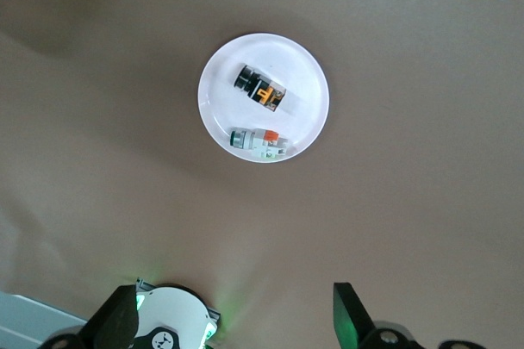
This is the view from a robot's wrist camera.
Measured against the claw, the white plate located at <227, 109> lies left.
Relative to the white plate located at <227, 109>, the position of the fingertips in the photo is lower.
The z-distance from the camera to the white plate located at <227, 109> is 19.5in.
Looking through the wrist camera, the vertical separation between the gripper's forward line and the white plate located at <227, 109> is 4.3in up.
